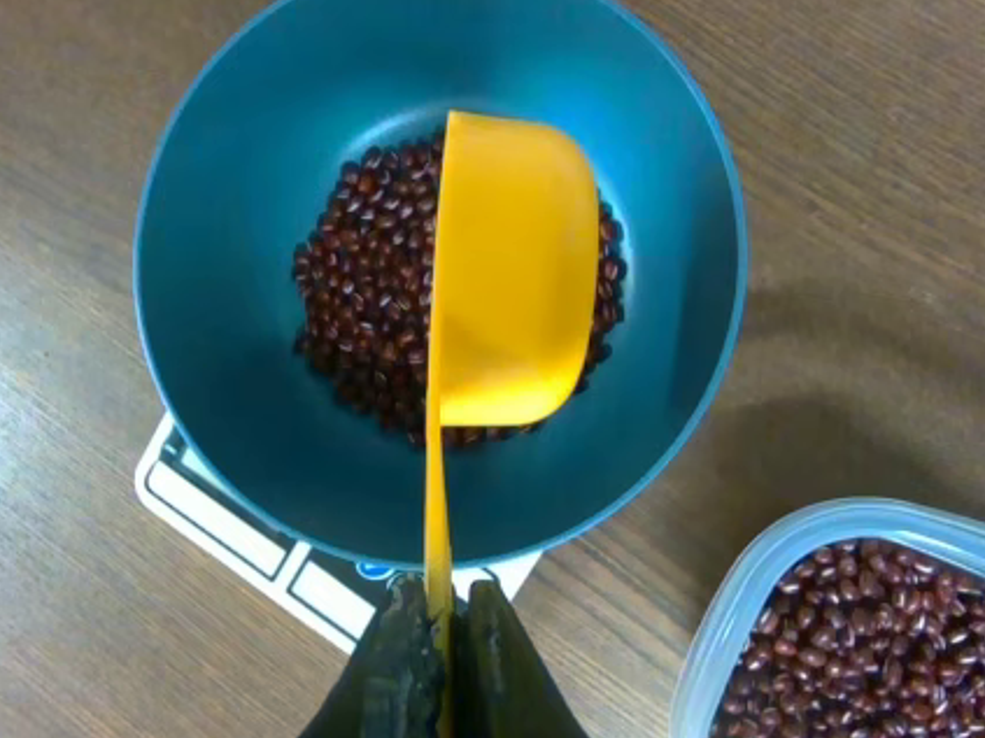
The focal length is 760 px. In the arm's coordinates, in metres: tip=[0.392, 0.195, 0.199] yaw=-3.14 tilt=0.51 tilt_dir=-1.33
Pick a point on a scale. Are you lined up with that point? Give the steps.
Scale: at (327, 587)
Going straight down, the gripper lands at: (520, 484)
Gap right in the image ≈ -0.078 m
Gap up in the image ≈ -0.048 m
Image right, in the arm's axes = (cos(yaw), sin(yaw)) = (cos(-3.14), sin(-3.14)) = (-1.000, -0.002)
Image up, in the arm's axes = (-sin(yaw), cos(yaw)) = (0.002, -1.000)
Move = gap right × image right + gap up × image up = -0.078 × (-1.000, -0.002) + (-0.048) × (0.002, -1.000) = (0.078, 0.048) m
Goal = tip + move = (0.392, 0.195) + (0.078, 0.048) = (0.470, 0.243) m
Length of the move = √(0.078² + 0.048²) = 0.092 m
Lined up (within 0.02 m)? 0.092 ≥ 0.02, so no
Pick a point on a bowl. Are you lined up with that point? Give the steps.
Bowl: at (420, 36)
Going straight down, the gripper lands at: (520, 484)
Gap right in the image ≈ -0.031 m
Gap up in the image ≈ 0.139 m
Image right, in the arm's axes = (cos(yaw), sin(yaw)) = (cos(-3.14), sin(-3.14)) = (-1.000, -0.002)
Image up, in the arm's axes = (-sin(yaw), cos(yaw)) = (0.002, -1.000)
Move = gap right × image right + gap up × image up = -0.031 × (-1.000, -0.002) + 0.139 × (0.002, -1.000) = (0.031, -0.139) m
Goal = tip + move = (0.392, 0.195) + (0.031, -0.139) = (0.423, 0.056) m
Length of the move = √(0.031² + (-0.139)²) = 0.142 m
Lined up (within 0.02 m)? 0.142 ≥ 0.02, so no
